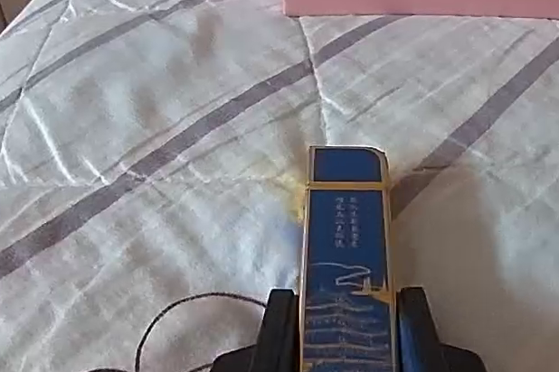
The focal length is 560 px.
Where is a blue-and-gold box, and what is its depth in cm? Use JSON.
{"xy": [347, 309], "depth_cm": 10.6}
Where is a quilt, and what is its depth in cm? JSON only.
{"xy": [136, 129], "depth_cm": 16.5}
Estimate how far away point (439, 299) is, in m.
0.127
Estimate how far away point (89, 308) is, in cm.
12.1
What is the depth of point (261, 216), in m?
0.143
